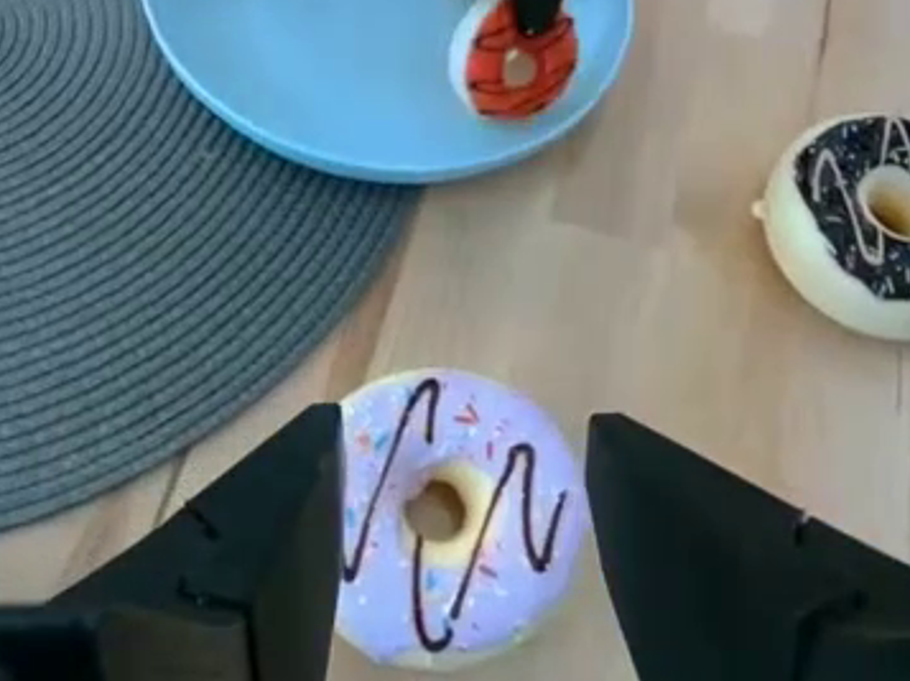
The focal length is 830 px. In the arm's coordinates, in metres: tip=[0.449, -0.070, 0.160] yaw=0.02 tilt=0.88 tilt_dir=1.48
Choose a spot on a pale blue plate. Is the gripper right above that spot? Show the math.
Pale blue plate: pixel (322, 52)
Going straight down, the gripper lands at: (385, 607)
Offset right in the picture ≈ -0.025 m
Offset up in the picture ≈ 0.206 m
Picture right, in the arm's axes = (cos(yaw), sin(yaw)) = (cos(0.02), sin(0.02)) = (1.000, 0.020)
Picture up, in the arm's axes = (-sin(yaw), cos(yaw)) = (-0.020, 1.000)
Move = offset right * picture right + offset up * picture up = -0.025 * (1.000, 0.020) + 0.206 * (-0.020, 1.000) = (-0.029, 0.205) m
New position = tip + move = (0.449, -0.070) + (-0.029, 0.205) = (0.420, 0.135) m
Distance to move = sqrt((-0.029)^2 + 0.205^2) = 0.207 m
Lined up (within 0.02 m)? 0.207 >= 0.02, so no
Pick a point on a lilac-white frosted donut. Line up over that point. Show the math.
Lilac-white frosted donut: pixel (447, 511)
Going straight down, the gripper lands at: (385, 607)
Offset right in the picture ≈ 0.020 m
Offset up in the picture ≈ 0.030 m
Picture right, in the arm's axes = (cos(yaw), sin(yaw)) = (cos(0.02), sin(0.02)) = (1.000, 0.020)
Picture up, in the arm's axes = (-sin(yaw), cos(yaw)) = (-0.020, 1.000)
Move = offset right * picture right + offset up * picture up = 0.020 * (1.000, 0.020) + 0.030 * (-0.020, 1.000) = (0.019, 0.030) m
New position = tip + move = (0.449, -0.070) + (0.019, 0.030) = (0.468, -0.040) m
Distance to move = sqrt(0.019^2 + 0.030^2) = 0.036 m
Lined up already (within 0.02 m)? 0.036 >= 0.02, so no
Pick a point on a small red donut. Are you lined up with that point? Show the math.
Small red donut: pixel (511, 62)
Going straight down, the gripper lands at: (385, 607)
Offset right in the picture ≈ 0.042 m
Offset up in the picture ≈ 0.180 m
Picture right, in the arm's axes = (cos(yaw), sin(yaw)) = (cos(0.02), sin(0.02)) = (1.000, 0.020)
Picture up, in the arm's axes = (-sin(yaw), cos(yaw)) = (-0.020, 1.000)
Move = offset right * picture right + offset up * picture up = 0.042 * (1.000, 0.020) + 0.180 * (-0.020, 1.000) = (0.038, 0.181) m
New position = tip + move = (0.449, -0.070) + (0.038, 0.181) = (0.487, 0.111) m
Distance to move = sqrt(0.038^2 + 0.181^2) = 0.185 m
Lined up (within 0.02 m)? 0.185 >= 0.02, so no
